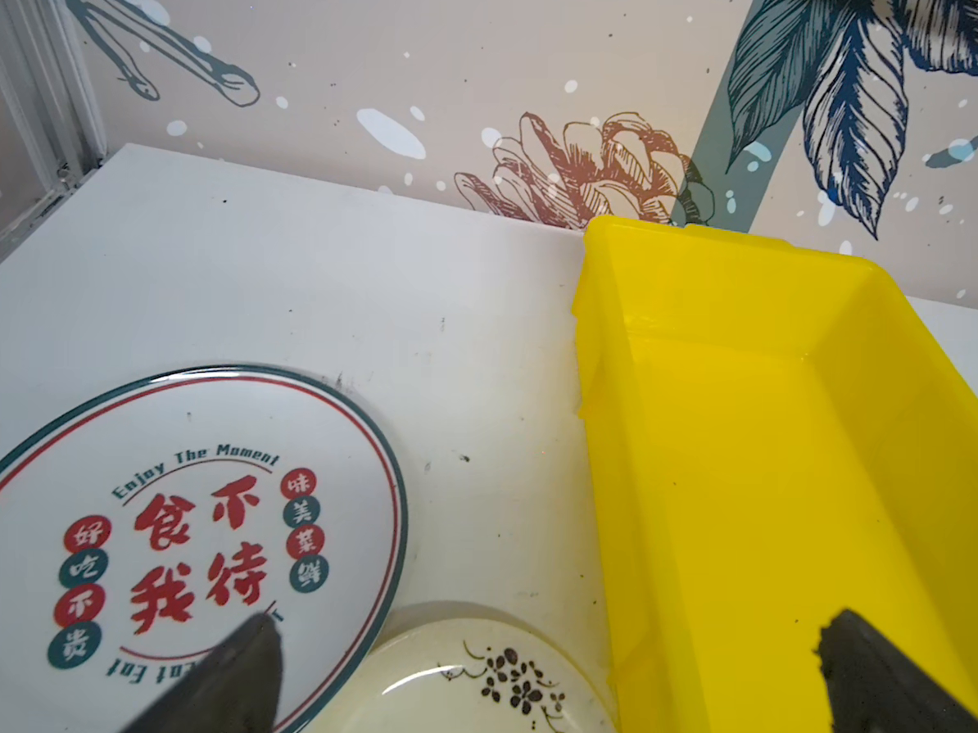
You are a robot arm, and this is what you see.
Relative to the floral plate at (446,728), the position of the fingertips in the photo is higher.
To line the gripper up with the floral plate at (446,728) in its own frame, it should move 4 cm left and 18 cm down.
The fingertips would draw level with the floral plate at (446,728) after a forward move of 9 cm.
